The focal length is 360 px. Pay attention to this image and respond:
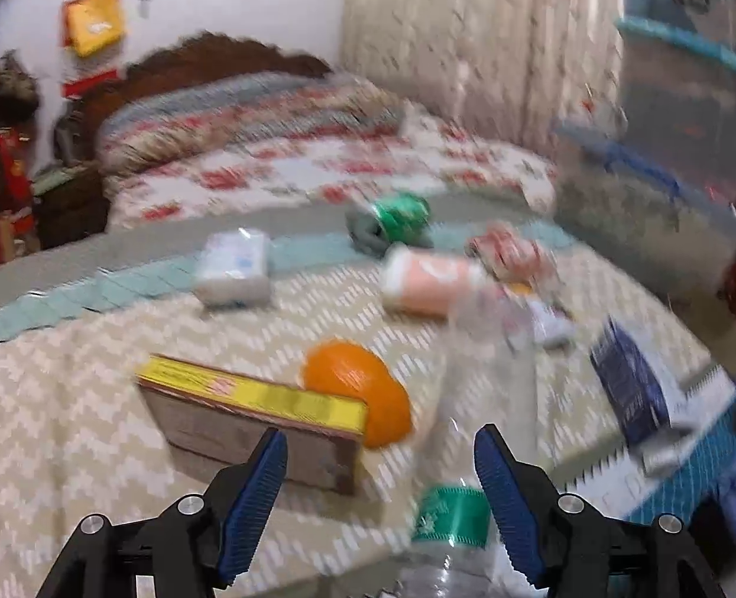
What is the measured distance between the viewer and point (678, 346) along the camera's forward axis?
0.325 meters

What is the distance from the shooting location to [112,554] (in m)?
0.049

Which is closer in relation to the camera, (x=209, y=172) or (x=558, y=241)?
(x=558, y=241)

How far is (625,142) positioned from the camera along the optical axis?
554 mm

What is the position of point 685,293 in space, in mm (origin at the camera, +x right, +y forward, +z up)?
(548, 452, 33)

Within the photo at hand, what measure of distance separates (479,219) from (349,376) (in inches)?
17.12

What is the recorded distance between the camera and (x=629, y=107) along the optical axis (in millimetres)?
512

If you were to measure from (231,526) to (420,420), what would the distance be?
0.176m

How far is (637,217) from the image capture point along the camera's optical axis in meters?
0.527

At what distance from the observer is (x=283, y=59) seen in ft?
6.392

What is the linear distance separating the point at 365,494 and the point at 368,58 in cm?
239.9

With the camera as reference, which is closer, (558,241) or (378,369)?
(378,369)

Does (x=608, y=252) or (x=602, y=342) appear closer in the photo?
(x=602, y=342)

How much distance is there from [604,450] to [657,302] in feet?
1.066

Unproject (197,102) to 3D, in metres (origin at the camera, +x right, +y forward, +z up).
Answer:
(-0.894, 1.565, 1.067)

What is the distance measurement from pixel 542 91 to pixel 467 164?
0.520m

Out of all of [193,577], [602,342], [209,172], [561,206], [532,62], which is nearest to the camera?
[193,577]

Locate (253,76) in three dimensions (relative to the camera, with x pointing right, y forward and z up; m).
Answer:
(-0.688, 1.820, 1.362)

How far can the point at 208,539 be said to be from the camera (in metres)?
0.060

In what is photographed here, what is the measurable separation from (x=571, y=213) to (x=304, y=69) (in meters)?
2.126

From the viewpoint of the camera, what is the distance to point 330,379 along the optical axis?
0.720ft

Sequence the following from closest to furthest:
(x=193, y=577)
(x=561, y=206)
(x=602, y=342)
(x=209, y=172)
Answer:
(x=193, y=577), (x=602, y=342), (x=561, y=206), (x=209, y=172)

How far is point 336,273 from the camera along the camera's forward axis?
1.216 feet
